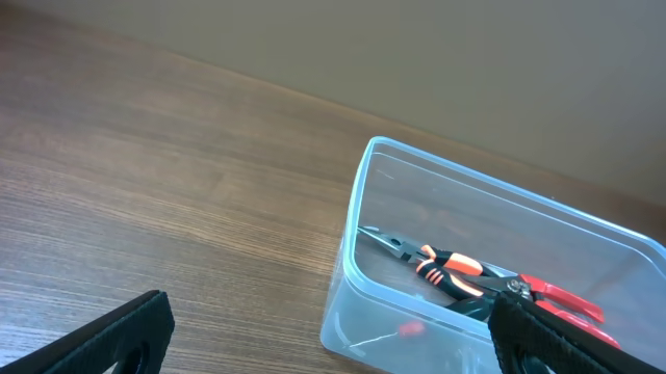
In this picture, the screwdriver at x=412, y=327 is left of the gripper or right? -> right
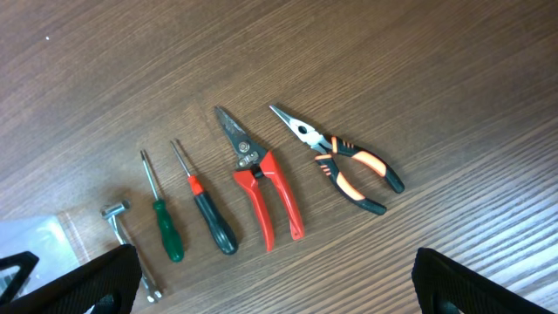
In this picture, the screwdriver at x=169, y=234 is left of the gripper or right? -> left
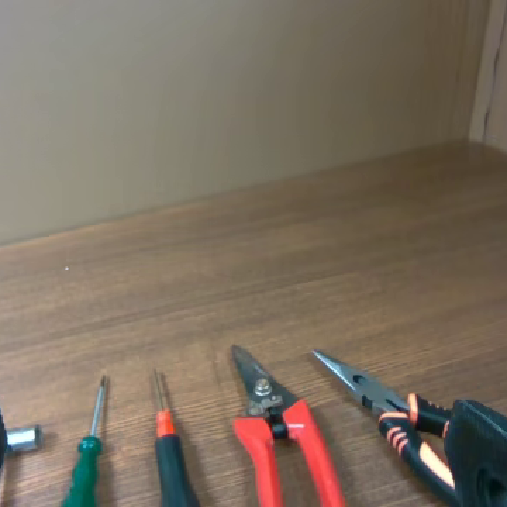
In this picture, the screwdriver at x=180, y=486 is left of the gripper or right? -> left
